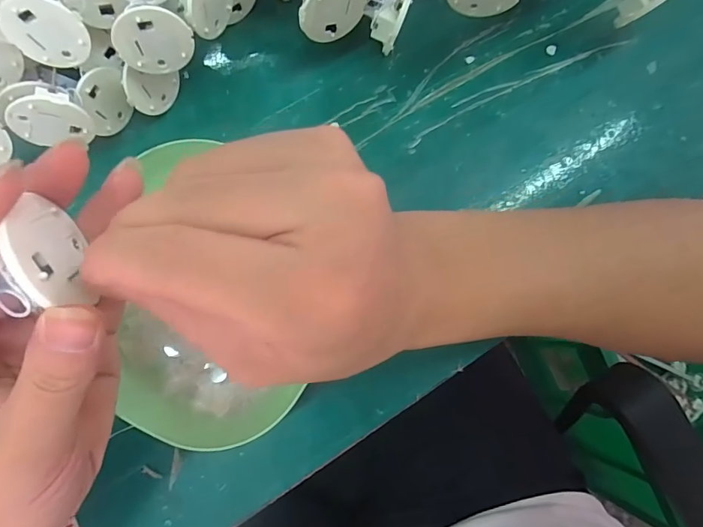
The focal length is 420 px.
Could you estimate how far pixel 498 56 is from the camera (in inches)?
10.67

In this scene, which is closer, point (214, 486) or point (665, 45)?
point (214, 486)

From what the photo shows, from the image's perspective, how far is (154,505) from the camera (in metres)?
0.215

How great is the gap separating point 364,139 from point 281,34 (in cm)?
9.3

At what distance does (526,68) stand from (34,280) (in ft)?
0.945

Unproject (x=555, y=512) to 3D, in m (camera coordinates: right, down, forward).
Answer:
(0.182, 0.222, 0.398)

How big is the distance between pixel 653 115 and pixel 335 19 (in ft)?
0.680

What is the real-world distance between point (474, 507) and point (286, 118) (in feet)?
1.257

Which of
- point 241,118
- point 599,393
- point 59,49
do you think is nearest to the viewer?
point 59,49

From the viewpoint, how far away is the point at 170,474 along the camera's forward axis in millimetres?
218

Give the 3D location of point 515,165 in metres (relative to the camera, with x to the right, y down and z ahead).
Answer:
(0.100, -0.061, 0.258)

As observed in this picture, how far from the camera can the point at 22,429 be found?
0.115 m

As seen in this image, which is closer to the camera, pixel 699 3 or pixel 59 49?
pixel 59 49

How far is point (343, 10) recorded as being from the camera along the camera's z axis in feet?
0.749

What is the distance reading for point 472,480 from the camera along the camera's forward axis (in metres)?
0.417

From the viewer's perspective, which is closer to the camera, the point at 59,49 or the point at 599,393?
the point at 59,49

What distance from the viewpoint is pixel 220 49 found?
0.259m

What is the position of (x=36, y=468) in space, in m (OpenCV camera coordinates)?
(-0.092, 0.059, 0.120)

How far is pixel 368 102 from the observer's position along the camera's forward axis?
261 millimetres

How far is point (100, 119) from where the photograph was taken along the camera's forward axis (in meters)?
0.233

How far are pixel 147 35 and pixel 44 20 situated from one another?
49 mm

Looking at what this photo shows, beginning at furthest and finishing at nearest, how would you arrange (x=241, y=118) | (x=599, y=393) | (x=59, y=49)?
(x=599, y=393)
(x=241, y=118)
(x=59, y=49)

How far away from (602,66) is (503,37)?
0.216ft
